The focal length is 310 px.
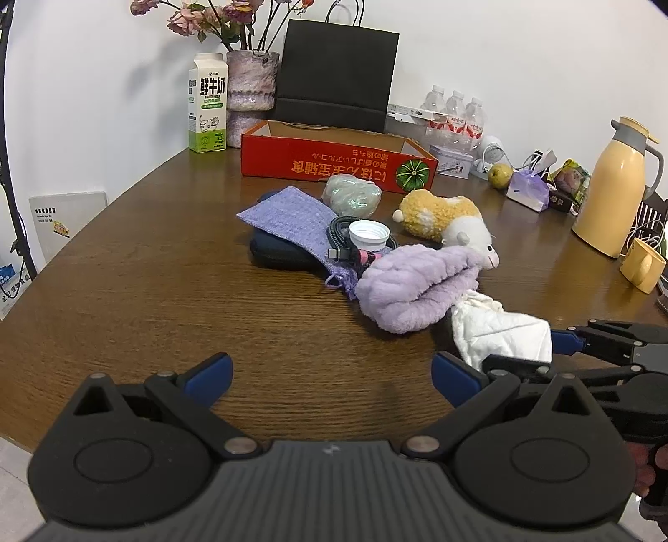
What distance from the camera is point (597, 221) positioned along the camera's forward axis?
1.573 feet

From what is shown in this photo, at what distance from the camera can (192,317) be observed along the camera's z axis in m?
0.22

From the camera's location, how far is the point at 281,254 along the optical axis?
10.45 inches

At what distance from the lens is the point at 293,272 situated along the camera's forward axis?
0.915 feet

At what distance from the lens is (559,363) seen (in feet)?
0.72

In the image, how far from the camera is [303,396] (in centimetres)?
17.6

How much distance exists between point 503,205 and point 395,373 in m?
0.56

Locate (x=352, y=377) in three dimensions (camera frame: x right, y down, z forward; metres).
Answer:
(0.013, 0.064, 0.193)

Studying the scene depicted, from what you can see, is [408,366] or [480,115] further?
[480,115]

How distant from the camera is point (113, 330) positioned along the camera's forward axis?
0.622 feet

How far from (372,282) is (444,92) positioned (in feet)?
2.54

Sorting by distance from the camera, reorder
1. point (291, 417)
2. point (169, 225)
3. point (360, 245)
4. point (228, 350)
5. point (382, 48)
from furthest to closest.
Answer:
point (382, 48), point (169, 225), point (360, 245), point (228, 350), point (291, 417)

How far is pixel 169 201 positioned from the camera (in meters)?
0.38

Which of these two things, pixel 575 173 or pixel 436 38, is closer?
pixel 436 38

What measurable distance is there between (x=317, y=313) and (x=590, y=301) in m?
0.37

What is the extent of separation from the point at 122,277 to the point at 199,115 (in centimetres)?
48.9

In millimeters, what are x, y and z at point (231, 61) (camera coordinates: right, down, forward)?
(-224, -484, 547)

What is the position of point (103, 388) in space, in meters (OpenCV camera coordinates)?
(-0.069, 0.033, 0.071)

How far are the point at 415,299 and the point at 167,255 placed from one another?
23.2 centimetres

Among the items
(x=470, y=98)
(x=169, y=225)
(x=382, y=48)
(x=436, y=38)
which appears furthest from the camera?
(x=470, y=98)

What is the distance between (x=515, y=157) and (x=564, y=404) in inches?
39.66

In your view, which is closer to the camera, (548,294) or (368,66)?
(548,294)

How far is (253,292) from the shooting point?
25.0 centimetres
